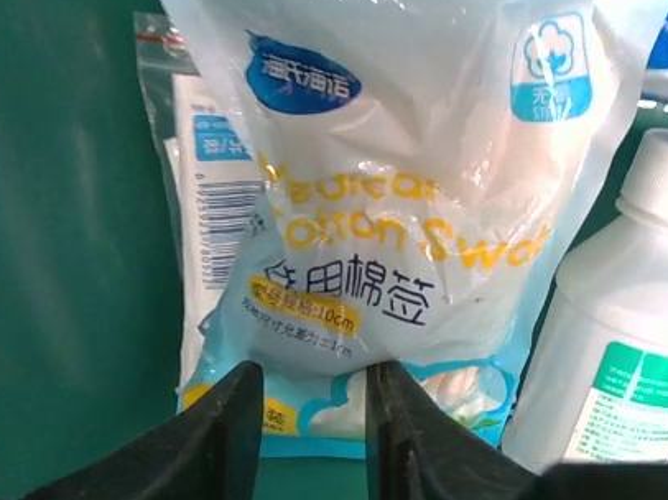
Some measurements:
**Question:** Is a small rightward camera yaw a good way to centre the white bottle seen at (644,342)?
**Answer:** Yes

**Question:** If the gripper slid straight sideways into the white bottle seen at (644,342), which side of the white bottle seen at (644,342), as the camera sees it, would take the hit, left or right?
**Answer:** Left

